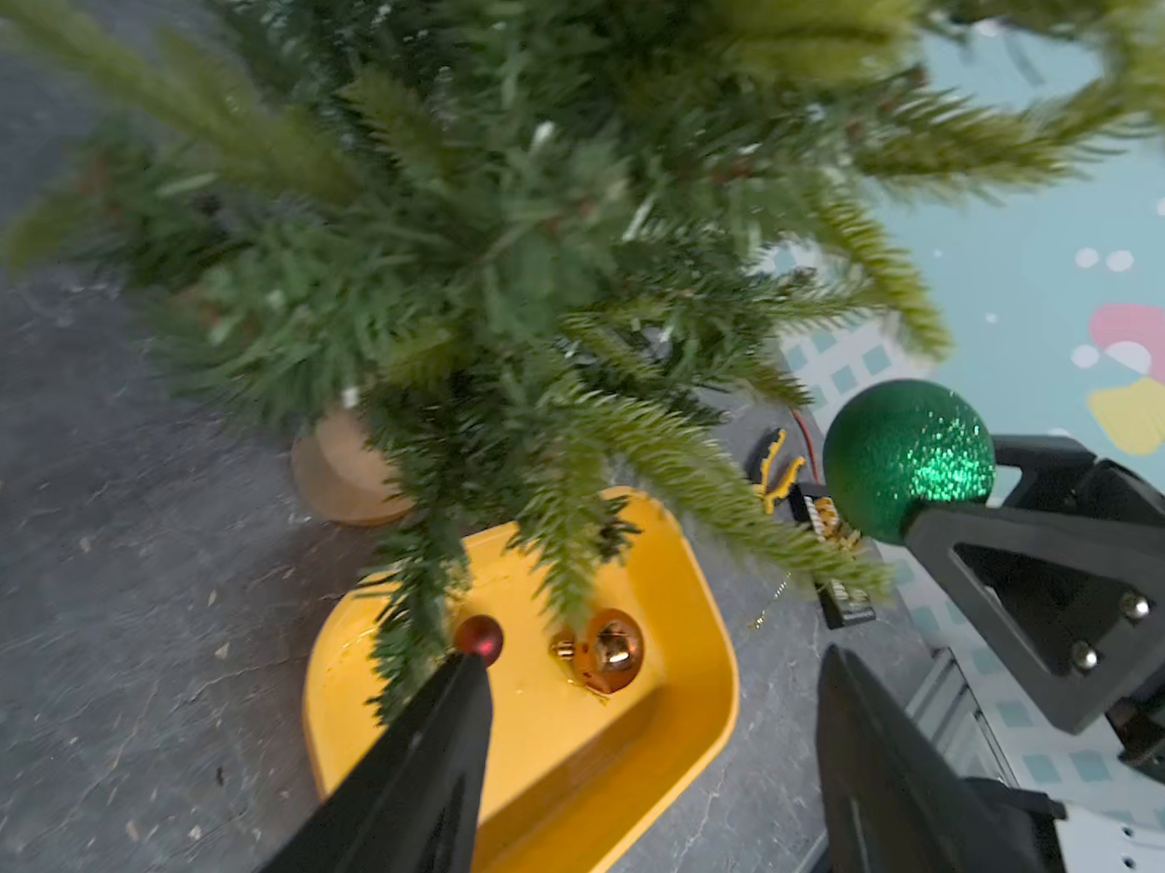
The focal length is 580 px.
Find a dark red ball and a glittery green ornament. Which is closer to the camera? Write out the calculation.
Dark red ball: at (479, 636), depth ≈ 32.9 cm
Glittery green ornament: at (907, 440), depth ≈ 19.8 cm
Depths: 19.8 < 32.9
Closer: glittery green ornament
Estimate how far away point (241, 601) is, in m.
0.283
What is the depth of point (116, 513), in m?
0.266
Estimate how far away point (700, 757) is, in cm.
34.4
